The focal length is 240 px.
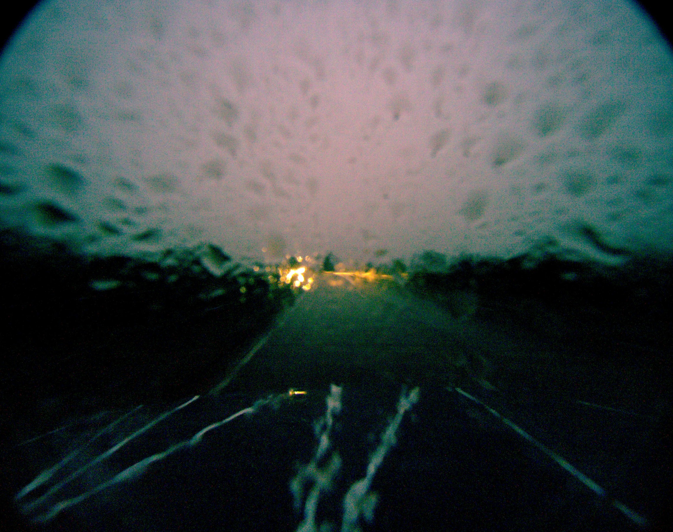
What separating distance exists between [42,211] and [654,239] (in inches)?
1867

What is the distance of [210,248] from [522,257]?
210 feet

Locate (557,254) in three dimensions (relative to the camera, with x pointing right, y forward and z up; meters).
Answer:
(25.51, 27.42, 1.58)

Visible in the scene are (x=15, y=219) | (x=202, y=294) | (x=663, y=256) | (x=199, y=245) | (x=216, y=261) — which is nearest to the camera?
(x=202, y=294)

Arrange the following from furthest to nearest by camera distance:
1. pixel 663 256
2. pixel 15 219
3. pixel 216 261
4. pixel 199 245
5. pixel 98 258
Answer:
pixel 216 261
pixel 199 245
pixel 663 256
pixel 98 258
pixel 15 219

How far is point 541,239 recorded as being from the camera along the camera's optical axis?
2832 centimetres

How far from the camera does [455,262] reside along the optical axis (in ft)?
207

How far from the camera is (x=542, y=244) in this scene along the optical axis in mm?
28512

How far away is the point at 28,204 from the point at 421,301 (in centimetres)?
2508

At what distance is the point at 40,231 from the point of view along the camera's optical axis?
594 inches

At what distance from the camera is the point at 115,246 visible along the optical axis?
19730mm

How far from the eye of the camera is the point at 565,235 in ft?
89.4

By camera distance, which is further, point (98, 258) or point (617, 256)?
point (617, 256)

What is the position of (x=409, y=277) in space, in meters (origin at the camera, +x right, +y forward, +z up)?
(6.41, 21.19, -0.80)

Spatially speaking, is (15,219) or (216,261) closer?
(15,219)

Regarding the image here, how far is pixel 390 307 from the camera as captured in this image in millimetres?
9303

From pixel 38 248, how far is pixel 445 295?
2654 cm

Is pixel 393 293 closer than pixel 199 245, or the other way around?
pixel 393 293

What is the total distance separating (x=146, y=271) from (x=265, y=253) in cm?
1713

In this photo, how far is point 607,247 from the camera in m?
22.9

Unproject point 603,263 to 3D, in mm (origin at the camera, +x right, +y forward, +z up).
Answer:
(25288, 22515, 545)

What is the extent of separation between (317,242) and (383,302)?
8.08 metres

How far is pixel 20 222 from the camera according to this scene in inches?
559
